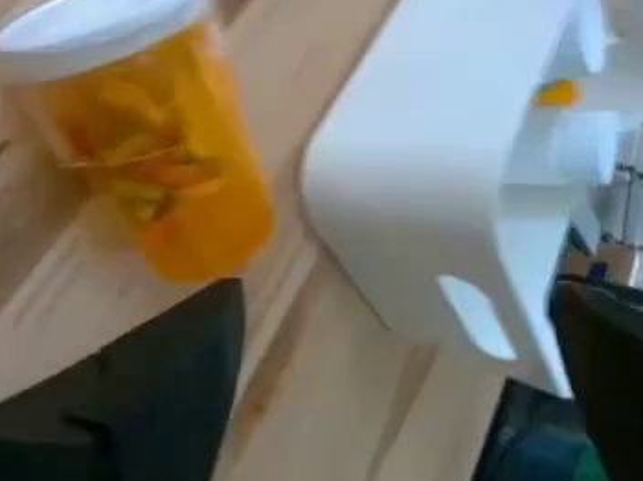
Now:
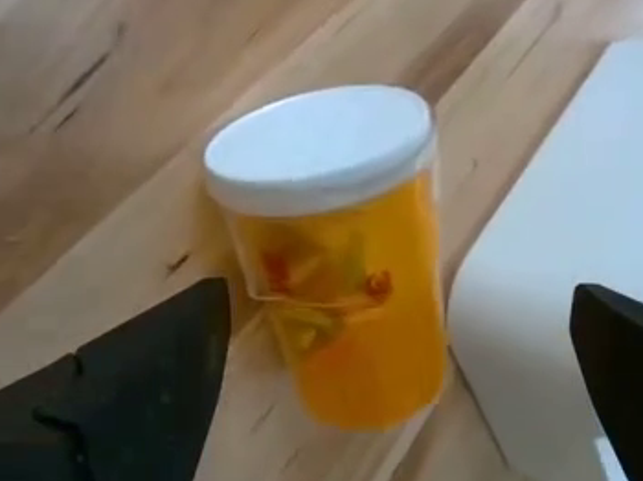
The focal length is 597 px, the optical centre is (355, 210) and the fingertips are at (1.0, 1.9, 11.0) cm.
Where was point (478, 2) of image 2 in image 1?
out of view
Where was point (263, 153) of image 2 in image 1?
[48, 26]
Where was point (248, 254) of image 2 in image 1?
[46, 122]
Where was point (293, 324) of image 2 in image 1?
[128, 201]
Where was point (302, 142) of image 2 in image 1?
[85, 11]
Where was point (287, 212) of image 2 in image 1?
[69, 72]
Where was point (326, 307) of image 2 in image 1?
[153, 180]
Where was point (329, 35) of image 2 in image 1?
out of view
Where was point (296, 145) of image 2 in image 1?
[79, 15]
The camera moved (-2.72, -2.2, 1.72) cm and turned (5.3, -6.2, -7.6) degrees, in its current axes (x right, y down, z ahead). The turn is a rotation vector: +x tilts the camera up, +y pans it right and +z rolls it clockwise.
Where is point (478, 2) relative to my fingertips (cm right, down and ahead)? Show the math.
In image 1: out of view, so can't triangulate
Estimated depth ≈ 19.5 cm
Right of the camera = (x - centre x) * depth / focal length = (478 - 355) * 19.5 / 597 = 4.0 cm
Down from the camera = (y - centre y) * depth / focal length = (2 - 210) * 19.5 / 597 = -6.8 cm
Offset = (right, down, depth) - fingertips = (4.0, -6.8, 19.5) - (1.0, 1.9, 11.0) = (3.0, -8.7, 8.5) cm
If I closed now, would that point be between the fingertips? no
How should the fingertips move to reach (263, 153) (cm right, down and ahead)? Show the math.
In image 1: (48, 26)
Lens distortion: small
With the camera's turn undone = (48, 26) rotated by (-5.3, 6.2, 7.6) degrees = (153, 60)
Parallax in x = 153 - 263 = -110 px
Pixels from centre = 153 - 355 = -202 px
Depth = (focal length * move right - pixels from centre * move ahead) / parallax = (597 * (-2.72) - (-202) * 1.72) / (-110) = (-1623.84 - (-347.44)) / (-110) = -1276.4 / (-110) = 11.6 cm
Right of the camera = (x - centre x) * depth / focal length = (263 - 355) * 11.6 / 597 = -1.8 cm
Down from the camera = (y - centre y) * depth / focal length = (153 - 210) * 11.6 / 597 = -1.1 cm
Offset = (right, down, depth) - fingertips = (-1.8, -1.1, 11.6) - (1.0, 1.9, 11.0) = (-2.8, -3.0, 0.6) cm
If I closed now, would that point be between the fingertips? no
